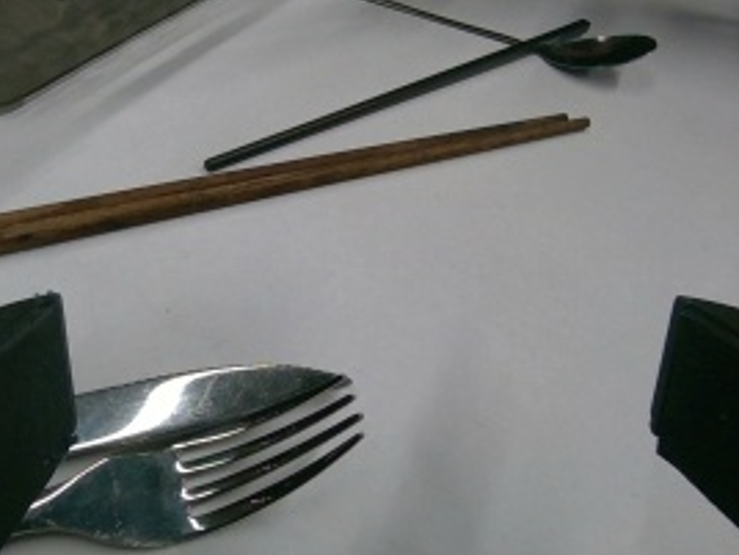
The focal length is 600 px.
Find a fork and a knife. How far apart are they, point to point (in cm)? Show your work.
Fork: pixel (128, 503), depth ~ 12.9 cm
Knife: pixel (139, 415), depth ~ 14.3 cm
Gap in the image plane ~ 1.6 cm
Depth gap = 14.3 - 12.9 = 1.4 cm
Total distance = sqrt(gap in the image plane**2 + depth gap**2) = sqrt(1.6**2 + 1.4**2) = 2.1 cm
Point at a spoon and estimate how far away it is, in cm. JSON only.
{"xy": [585, 53], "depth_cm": 28.7}
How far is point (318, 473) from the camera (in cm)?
14.3
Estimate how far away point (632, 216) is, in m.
0.225
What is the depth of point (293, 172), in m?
0.207
